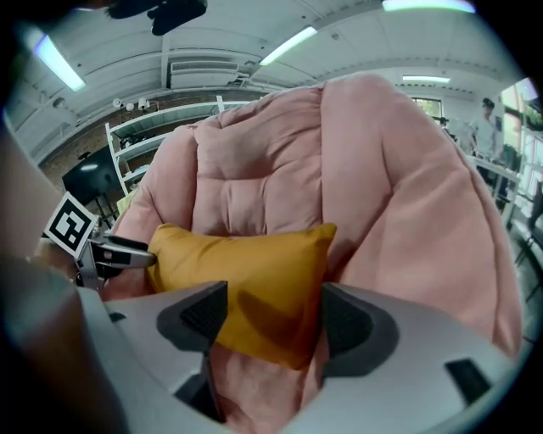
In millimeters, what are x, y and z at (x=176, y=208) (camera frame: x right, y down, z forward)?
(-264, -29, 301)

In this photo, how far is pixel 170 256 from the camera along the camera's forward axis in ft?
0.556

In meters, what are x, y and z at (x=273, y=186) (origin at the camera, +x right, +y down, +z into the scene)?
(0.001, -0.067, 0.260)

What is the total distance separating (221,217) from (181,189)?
150 mm

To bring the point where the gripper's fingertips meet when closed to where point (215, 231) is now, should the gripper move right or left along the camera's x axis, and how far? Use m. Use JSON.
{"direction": "left", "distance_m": 0.139}

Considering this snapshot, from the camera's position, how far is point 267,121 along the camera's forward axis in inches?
9.10

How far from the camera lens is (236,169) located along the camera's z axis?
11.59 inches

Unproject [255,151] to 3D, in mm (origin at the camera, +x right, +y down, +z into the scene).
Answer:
(-37, -148, 258)

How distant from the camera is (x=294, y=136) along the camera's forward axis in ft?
0.751

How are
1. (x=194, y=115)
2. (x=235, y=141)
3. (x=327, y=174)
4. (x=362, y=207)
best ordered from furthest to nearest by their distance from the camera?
(x=194, y=115) > (x=235, y=141) > (x=327, y=174) > (x=362, y=207)

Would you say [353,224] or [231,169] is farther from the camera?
[231,169]

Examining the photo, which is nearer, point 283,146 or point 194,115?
point 283,146

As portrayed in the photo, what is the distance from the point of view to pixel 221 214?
0.303 meters

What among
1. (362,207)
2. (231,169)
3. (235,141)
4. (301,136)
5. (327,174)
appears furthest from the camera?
(231,169)

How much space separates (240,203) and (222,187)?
78 millimetres

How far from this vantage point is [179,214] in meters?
0.306

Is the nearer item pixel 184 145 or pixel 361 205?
pixel 361 205

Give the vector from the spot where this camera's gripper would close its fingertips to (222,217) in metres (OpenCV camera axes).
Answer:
(-0.117, -0.058, 0.197)

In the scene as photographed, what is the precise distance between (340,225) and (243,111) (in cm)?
32.2

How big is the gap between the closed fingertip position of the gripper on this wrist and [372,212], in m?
0.135

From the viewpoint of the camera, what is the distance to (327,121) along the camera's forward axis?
0.197 m

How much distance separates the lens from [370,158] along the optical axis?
0.117 meters

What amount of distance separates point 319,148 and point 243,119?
0.189 m

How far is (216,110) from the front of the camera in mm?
2030

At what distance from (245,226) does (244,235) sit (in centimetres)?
2.4

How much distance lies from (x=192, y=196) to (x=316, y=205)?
33.2cm
